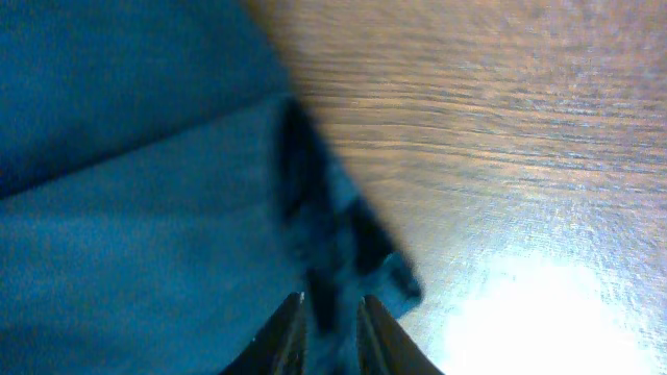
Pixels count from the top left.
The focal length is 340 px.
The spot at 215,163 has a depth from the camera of 15.9 cm.
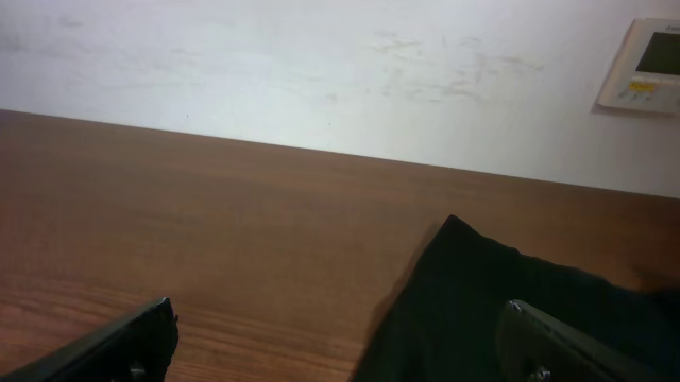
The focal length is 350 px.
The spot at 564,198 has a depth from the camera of 55.3 cm.
